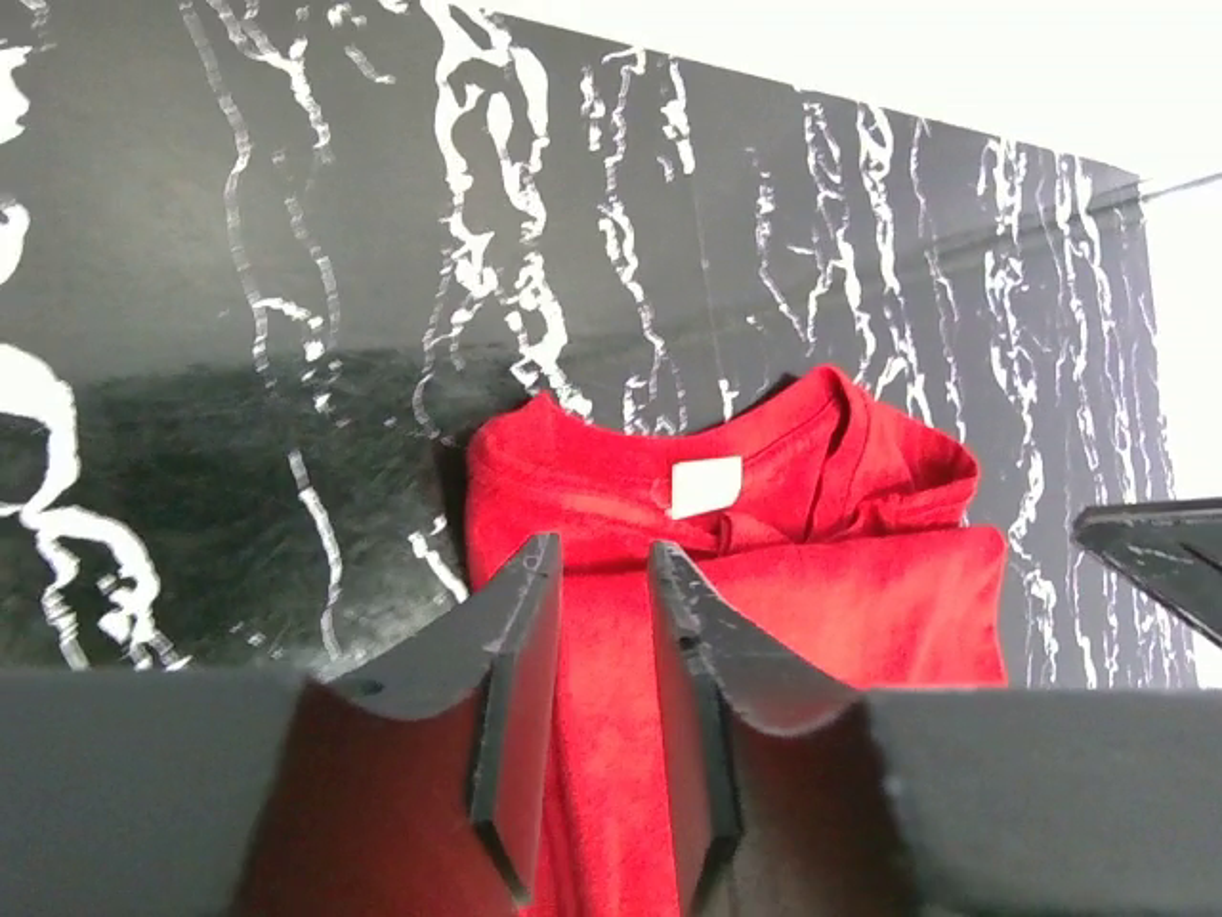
- How far does the red cloth at (x=842, y=549) lie from the point of view of this shot? No need to be exact. Tell me briefly.
- The range from the camera to the red cloth at (x=842, y=549) is 0.29 m.
- I need the width of the white label at (x=707, y=486). No need to be exact. Tell me briefly.
- To fit around the white label at (x=707, y=486), the fingers should spread 0.02 m.
- What's the distance from my viewpoint to the white label at (x=707, y=486)? No need to be exact. Tell me briefly.
- The white label at (x=707, y=486) sits 0.27 m from the camera.
